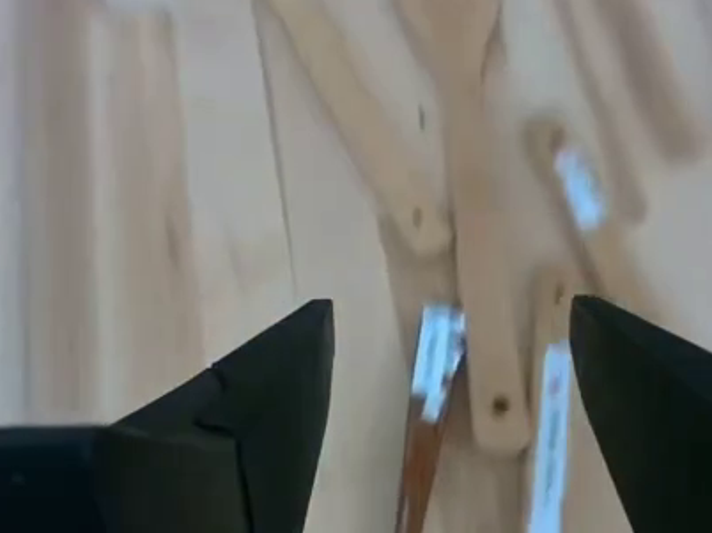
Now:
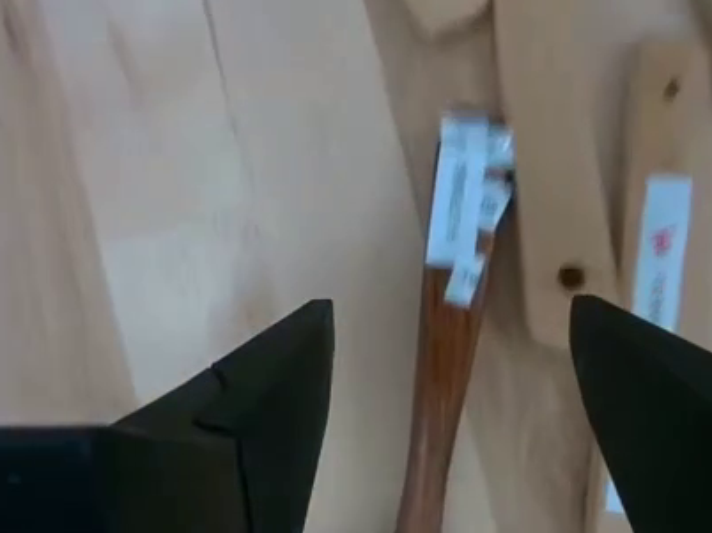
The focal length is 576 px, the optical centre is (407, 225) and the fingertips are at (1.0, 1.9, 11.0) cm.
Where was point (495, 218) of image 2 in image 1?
[454, 365]
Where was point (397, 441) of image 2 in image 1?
[387, 519]
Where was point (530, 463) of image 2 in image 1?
out of view
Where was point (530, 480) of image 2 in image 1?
out of view
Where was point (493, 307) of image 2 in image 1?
[450, 428]
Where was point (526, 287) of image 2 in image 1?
[473, 411]
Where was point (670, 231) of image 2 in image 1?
[560, 379]
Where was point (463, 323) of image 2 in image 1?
[432, 434]
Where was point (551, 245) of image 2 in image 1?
[488, 385]
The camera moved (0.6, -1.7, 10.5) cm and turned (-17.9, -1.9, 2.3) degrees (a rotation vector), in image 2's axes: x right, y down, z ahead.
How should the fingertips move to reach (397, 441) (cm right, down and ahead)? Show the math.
In image 1: (387, 519)
Lens distortion: small
Without the rotation = (387, 519) rotated by (17.9, 1.9, -2.3) degrees = (415, 318)
Shift in y = 318 - 441 = -123 px
Pixels from centre = 318 - 225 = 93 px
Depth = (focal length * move down - pixels from centre * move ahead) / shift = (576 * (-1.7) - 93 * 10.5) / (-123) = (-979.2 - 976.5) / (-123) = -1955.7 / (-123) = 15.9 cm
Right of the camera = (x - centre x) * depth / focal length = (397 - 407) * 15.9 / 576 = -0.3 cm
Down from the camera = (y - centre y) * depth / focal length = (441 - 225) * 15.9 / 576 = 6.0 cm
From the fingertips = (right, down, depth) - fingertips = (-0.3, 6.0, 15.9) - (1.0, 1.9, 11.0) = (-1.3, 4.1, 4.9) cm
Would the fingertips close on that exact spot? no
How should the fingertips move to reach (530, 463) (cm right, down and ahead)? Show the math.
In image 1: out of view, so can't triangulate
Depth by eye ~ 15.9 cm
Right of the camera = (x - centre x) * depth / focal length = (530 - 407) * 15.9 / 576 = 3.4 cm
Down from the camera = (y - centre y) * depth / focal length = (463 - 225) * 15.9 / 576 = 6.6 cm
From the fingertips = (right, down, depth) - fingertips = (3.4, 6.6, 15.9) - (1.0, 1.9, 11.0) = (2.4, 4.7, 4.9) cm
Would the fingertips close on that exact spot? no
